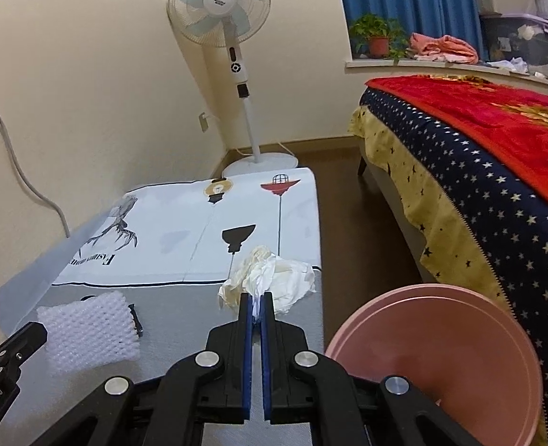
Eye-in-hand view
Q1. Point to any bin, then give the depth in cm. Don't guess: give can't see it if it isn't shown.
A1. <436, 367>, 32.9 centimetres

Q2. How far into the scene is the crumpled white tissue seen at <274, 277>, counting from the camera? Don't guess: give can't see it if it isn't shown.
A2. about 14.8 centimetres

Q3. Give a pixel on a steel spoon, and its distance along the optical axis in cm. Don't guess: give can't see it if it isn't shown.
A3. can't see it

